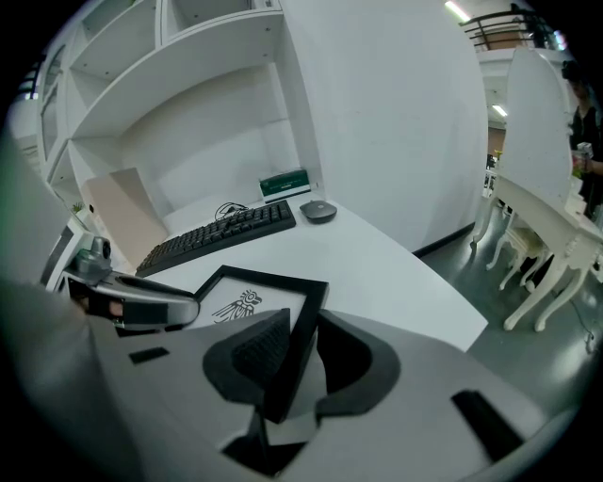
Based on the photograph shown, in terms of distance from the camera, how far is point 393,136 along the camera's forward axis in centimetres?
51.4

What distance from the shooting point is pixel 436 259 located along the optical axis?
993mm

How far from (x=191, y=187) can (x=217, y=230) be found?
387 millimetres

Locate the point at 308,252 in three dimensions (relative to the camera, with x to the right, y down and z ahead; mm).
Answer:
(6, 17, 196)

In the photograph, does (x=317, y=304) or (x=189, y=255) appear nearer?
(x=317, y=304)

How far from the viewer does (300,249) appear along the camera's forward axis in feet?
0.674

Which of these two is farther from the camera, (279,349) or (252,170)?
(252,170)

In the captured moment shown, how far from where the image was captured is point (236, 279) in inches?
6.45

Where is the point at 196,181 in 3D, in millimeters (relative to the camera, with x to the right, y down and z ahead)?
(-441, -242, 475)

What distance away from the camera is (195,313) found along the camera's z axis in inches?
4.64

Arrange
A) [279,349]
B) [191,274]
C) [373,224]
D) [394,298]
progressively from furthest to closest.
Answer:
1. [373,224]
2. [191,274]
3. [394,298]
4. [279,349]

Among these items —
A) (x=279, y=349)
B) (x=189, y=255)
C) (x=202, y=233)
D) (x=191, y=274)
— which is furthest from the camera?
(x=202, y=233)

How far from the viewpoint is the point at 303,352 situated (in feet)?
0.325

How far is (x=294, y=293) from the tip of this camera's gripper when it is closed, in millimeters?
30

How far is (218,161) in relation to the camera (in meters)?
0.461

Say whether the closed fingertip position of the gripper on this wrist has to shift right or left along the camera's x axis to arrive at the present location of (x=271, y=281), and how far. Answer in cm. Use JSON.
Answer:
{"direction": "left", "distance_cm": 2.9}

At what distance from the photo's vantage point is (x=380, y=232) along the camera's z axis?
7.92 inches

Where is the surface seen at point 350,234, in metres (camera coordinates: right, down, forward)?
(0.071, -0.008, 0.212)

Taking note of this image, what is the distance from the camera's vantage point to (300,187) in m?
0.457

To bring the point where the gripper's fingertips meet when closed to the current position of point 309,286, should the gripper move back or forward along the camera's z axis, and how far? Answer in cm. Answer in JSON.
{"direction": "forward", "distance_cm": 2.9}

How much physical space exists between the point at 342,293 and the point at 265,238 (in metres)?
0.170

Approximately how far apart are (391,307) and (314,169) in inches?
14.37

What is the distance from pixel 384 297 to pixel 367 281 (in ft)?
0.082

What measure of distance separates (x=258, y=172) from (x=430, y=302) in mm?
608

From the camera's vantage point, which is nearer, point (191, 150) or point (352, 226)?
point (352, 226)

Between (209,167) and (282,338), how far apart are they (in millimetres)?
628

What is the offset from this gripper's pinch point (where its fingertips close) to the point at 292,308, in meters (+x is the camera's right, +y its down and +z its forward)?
(-0.004, 0.011, 0.020)
